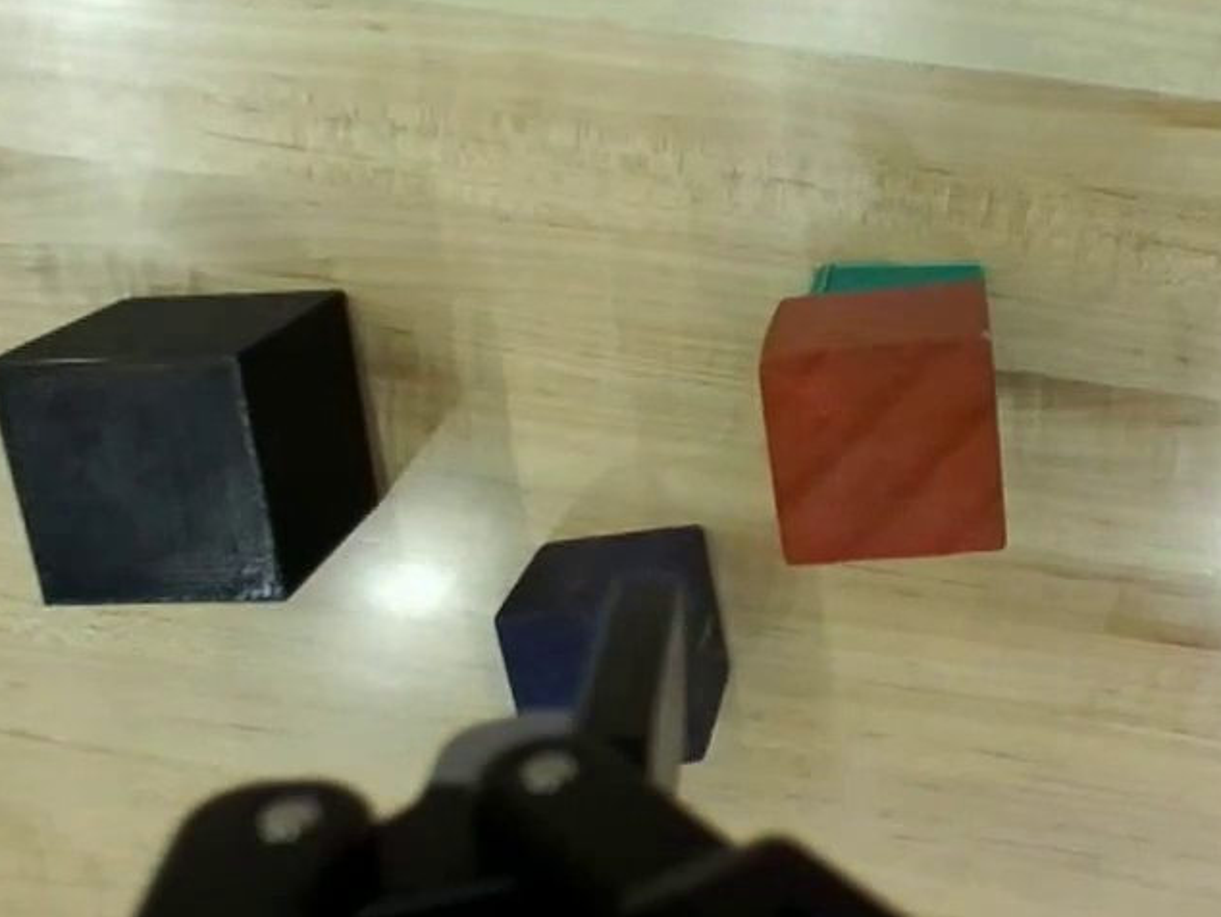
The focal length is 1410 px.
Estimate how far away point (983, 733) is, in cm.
43.1
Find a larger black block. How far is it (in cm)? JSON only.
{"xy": [181, 407], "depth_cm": 34.3}
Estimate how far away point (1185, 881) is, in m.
0.441
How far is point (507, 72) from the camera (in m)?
0.375
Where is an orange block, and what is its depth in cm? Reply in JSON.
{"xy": [875, 359], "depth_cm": 28.8}
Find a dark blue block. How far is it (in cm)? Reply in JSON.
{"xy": [549, 613], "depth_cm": 37.4}
